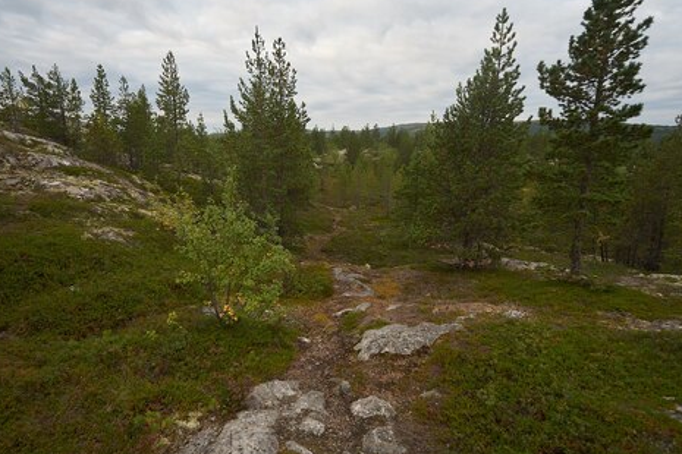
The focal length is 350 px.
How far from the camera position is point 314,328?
1677 cm

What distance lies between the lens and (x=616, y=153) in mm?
20525

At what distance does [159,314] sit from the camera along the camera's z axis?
16.2 m

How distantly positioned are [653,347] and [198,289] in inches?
793

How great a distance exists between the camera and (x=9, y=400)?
9.34 metres

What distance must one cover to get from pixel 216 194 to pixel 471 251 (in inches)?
1429

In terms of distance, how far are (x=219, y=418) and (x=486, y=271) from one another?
22793mm

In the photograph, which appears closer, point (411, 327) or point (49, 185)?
point (411, 327)

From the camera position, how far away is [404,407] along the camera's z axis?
10967 millimetres

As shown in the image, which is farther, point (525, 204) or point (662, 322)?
point (525, 204)

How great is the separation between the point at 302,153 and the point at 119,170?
104 ft

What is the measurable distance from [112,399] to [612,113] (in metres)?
26.4

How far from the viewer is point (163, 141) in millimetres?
50708

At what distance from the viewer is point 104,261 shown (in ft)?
64.6

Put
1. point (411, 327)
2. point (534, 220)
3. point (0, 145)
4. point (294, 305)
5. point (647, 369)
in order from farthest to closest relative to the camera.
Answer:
point (0, 145)
point (534, 220)
point (294, 305)
point (411, 327)
point (647, 369)

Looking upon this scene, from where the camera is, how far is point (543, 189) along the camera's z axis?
22491mm

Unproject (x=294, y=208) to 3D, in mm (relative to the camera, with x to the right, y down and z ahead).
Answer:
(-4577, -1694, 33171)

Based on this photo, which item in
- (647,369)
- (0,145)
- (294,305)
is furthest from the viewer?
(0,145)

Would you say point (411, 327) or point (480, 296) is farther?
point (480, 296)

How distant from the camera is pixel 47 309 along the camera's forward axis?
568 inches

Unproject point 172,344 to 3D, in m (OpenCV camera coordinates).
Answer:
(-6.52, 4.55, 13.01)

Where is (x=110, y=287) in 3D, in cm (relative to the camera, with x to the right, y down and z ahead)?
(-1167, 309, 1700)

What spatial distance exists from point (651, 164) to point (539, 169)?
26723 millimetres
